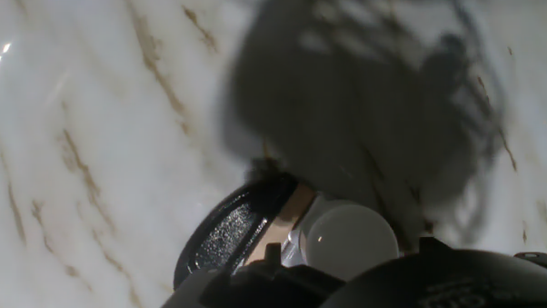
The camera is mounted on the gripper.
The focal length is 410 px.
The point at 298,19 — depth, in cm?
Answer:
32.9 centimeters
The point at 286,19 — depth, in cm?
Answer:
32.9 centimeters
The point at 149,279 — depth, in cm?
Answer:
32.6 centimeters
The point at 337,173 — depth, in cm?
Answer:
32.6 centimeters
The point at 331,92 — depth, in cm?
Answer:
32.7 centimeters
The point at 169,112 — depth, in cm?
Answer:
32.9 centimeters
